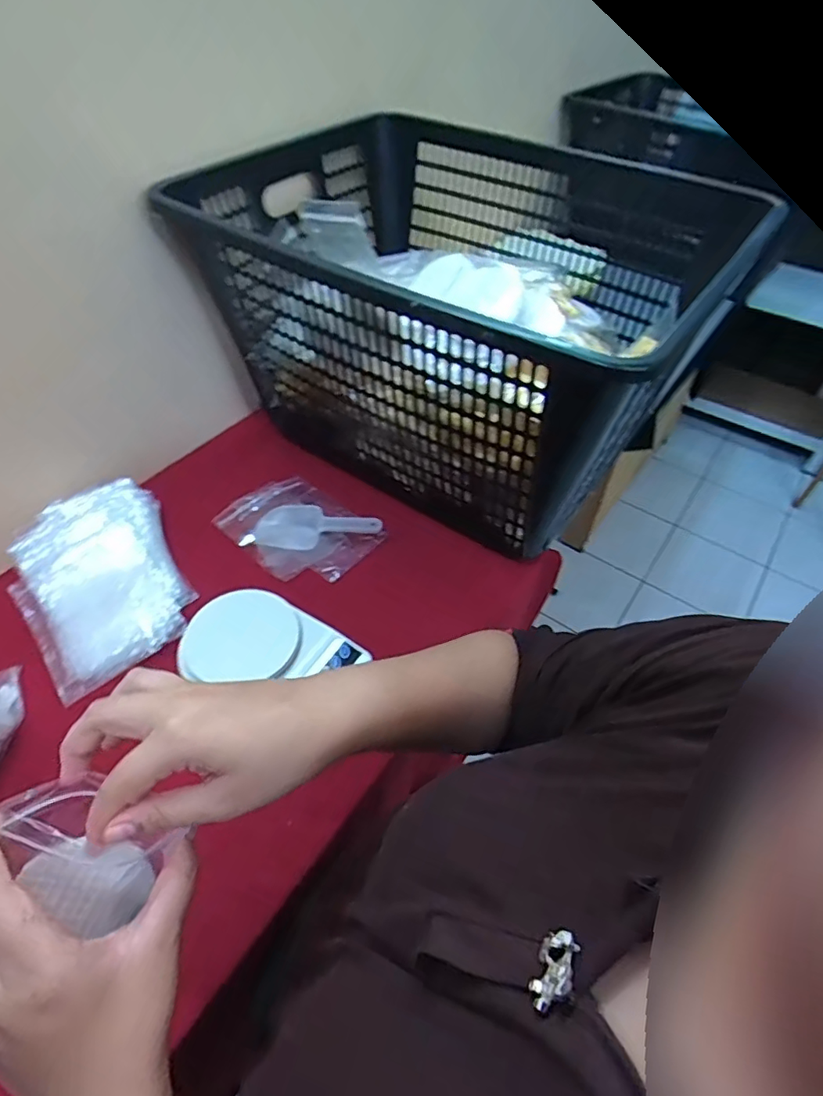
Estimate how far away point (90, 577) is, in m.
0.589
